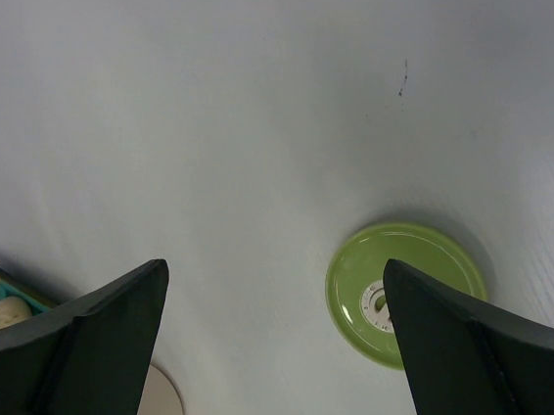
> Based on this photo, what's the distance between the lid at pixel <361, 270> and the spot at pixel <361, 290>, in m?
0.016 m
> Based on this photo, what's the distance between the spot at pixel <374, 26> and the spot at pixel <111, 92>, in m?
0.265 m
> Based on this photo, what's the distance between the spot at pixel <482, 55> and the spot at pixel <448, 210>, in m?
0.101 m
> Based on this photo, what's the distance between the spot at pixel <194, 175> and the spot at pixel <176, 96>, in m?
0.073 m
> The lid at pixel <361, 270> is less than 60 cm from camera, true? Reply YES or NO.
YES
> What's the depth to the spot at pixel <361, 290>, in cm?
29.6 cm
